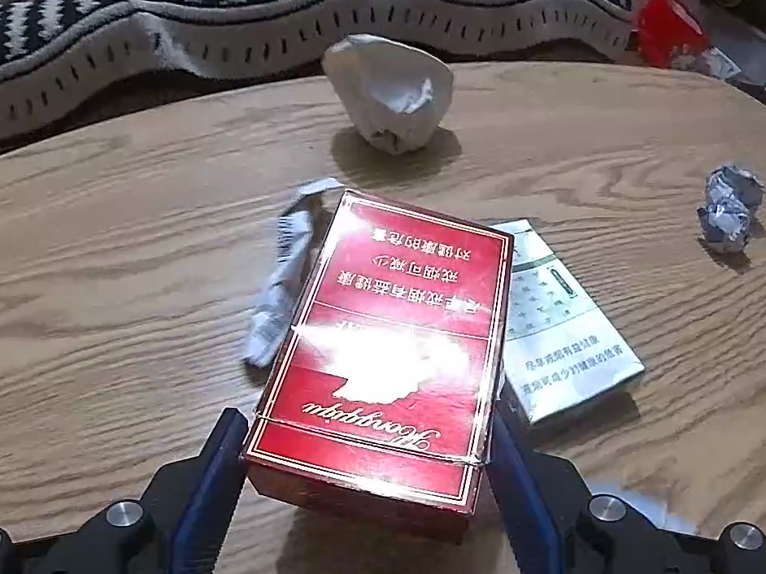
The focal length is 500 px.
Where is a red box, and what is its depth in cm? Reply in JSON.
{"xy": [373, 417], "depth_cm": 11.6}
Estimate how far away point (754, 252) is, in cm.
25.4
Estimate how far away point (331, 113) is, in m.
0.343
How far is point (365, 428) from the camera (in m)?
0.114
